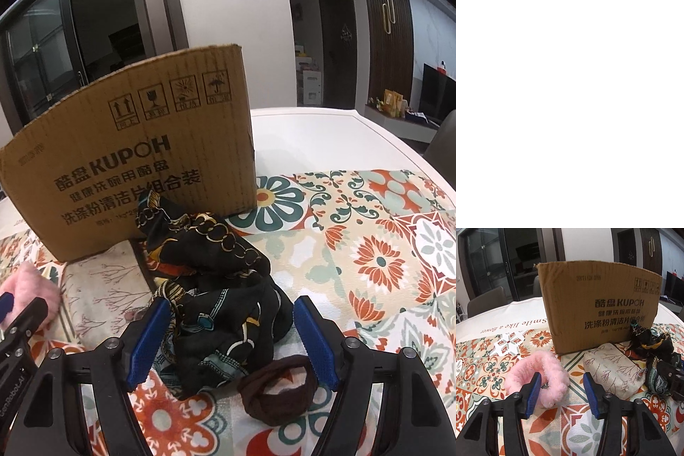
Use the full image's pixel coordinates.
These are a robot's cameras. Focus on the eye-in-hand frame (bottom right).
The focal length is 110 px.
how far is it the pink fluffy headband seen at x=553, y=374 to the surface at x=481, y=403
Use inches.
3.2
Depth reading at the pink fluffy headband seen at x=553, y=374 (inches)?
4.5
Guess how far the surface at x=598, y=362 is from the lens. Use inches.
5.6
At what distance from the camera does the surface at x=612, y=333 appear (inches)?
7.3
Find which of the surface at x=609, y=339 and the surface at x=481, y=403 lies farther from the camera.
surface at x=609, y=339
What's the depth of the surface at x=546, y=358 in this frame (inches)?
5.1
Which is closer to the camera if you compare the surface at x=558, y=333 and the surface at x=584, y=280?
surface at x=584, y=280
